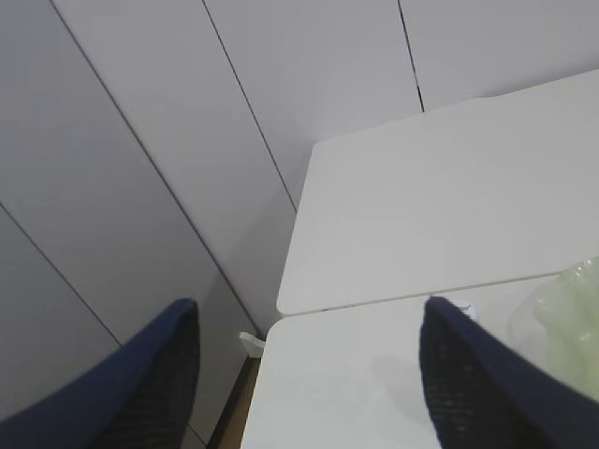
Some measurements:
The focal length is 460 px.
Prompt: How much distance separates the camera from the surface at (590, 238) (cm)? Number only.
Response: 60.8

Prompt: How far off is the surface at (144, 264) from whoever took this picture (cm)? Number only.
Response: 119.5

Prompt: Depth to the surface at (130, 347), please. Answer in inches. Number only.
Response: 3.6

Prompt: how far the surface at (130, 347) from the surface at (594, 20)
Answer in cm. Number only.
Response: 113.0

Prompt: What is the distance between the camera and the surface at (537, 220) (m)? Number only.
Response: 0.671

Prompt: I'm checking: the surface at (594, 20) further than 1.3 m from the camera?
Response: No.

